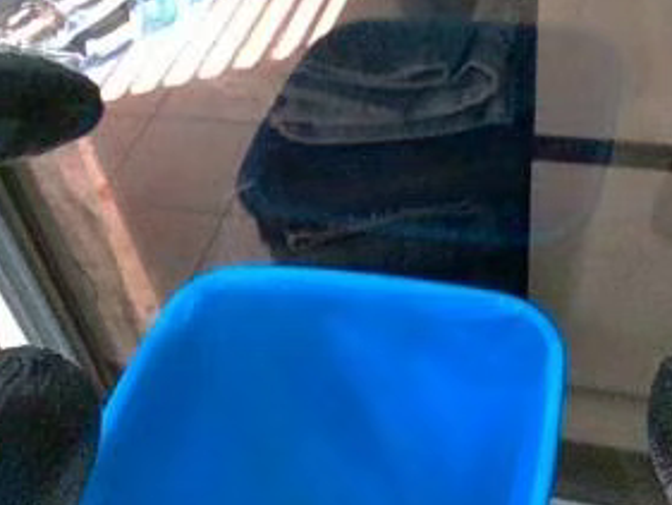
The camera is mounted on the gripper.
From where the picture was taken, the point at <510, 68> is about 63.3 cm away.
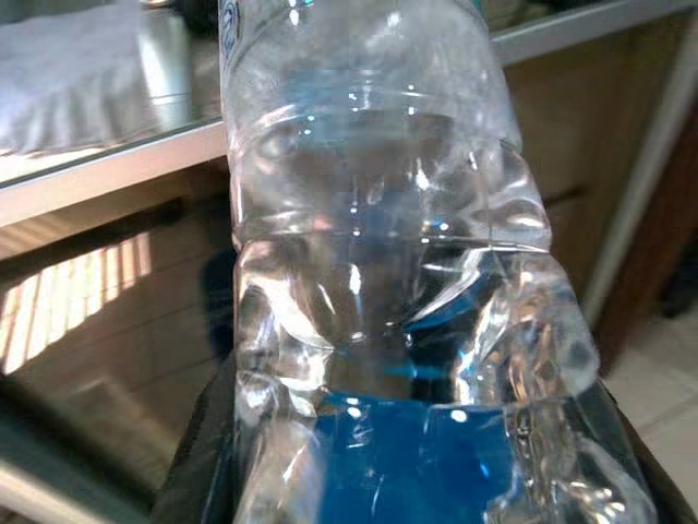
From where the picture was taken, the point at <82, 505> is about 50.4 cm away.
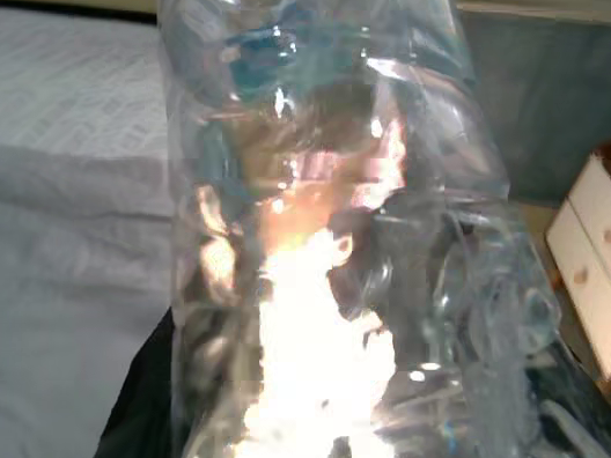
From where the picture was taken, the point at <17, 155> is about 55.0 cm away.
